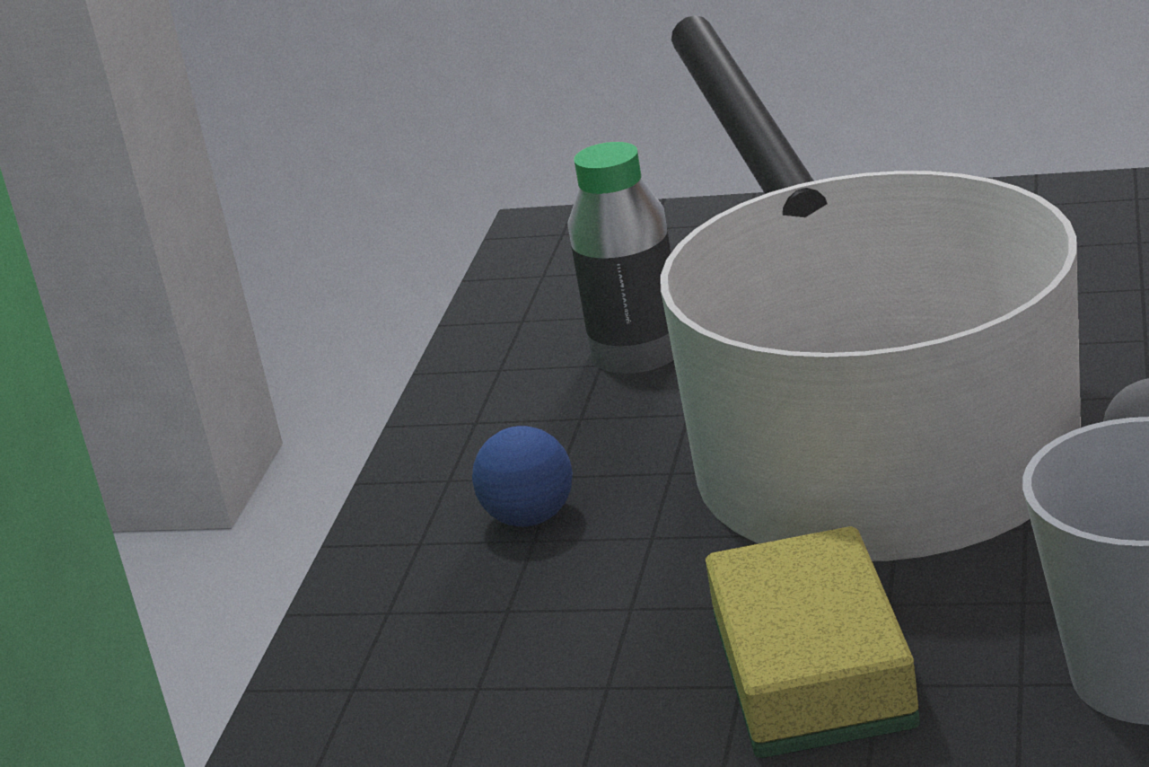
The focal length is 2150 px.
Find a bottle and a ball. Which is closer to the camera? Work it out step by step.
Bottle: pixel (619, 260), depth ≈ 100.0 cm
Ball: pixel (521, 476), depth ≈ 89.6 cm
Compare the depths: 89.6 < 100.0
Closer: ball
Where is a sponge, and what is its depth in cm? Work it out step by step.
Position in the image: (811, 642)
Edge pixels: (727, 657), (897, 624)
Apparent span = sqrt((897 - 727)^2 + (657 - 624)^2) = 173 px
Actual span ≈ 6.2 cm
Depth = focal length * actual span / apparent span = 2150 * 6.2 / 173 = 77.1 cm
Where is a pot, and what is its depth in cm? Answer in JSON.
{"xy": [858, 286], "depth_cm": 97.9}
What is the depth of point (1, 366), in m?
1.286
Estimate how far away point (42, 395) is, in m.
1.333
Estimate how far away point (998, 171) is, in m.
3.016
